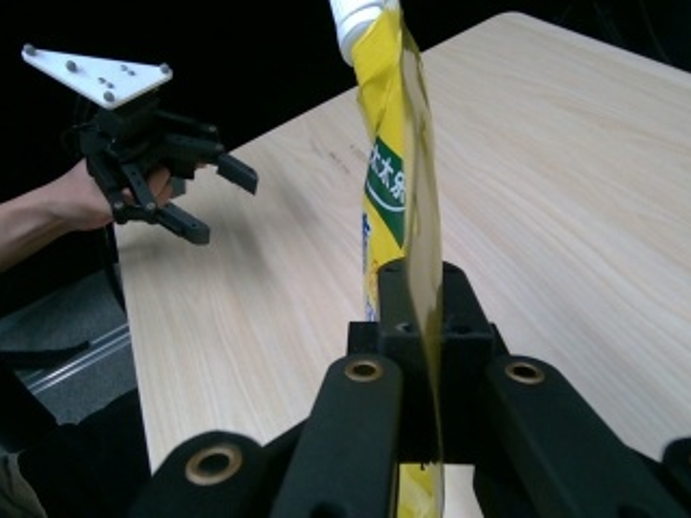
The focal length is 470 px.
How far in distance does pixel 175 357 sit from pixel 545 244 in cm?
32.3

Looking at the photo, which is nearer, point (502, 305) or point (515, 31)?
point (502, 305)

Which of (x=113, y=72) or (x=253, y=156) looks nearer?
(x=113, y=72)

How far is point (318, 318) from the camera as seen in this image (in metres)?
0.391

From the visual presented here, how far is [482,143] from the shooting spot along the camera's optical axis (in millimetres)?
473

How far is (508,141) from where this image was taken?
0.463 meters

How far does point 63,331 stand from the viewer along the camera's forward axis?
4.921 feet

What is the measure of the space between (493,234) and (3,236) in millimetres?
449

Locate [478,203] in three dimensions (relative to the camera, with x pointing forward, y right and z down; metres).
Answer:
(0.420, 0.121, -0.050)

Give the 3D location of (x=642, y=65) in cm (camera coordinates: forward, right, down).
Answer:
(47.9, 31.5, -20.5)

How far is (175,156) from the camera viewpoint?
413 mm

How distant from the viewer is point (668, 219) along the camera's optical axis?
1.147 ft

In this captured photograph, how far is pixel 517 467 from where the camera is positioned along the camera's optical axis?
0.059 meters

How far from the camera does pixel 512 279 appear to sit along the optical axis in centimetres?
35.7

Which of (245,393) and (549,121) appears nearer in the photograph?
(245,393)

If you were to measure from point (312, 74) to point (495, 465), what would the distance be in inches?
43.35

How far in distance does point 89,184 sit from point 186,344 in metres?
0.169

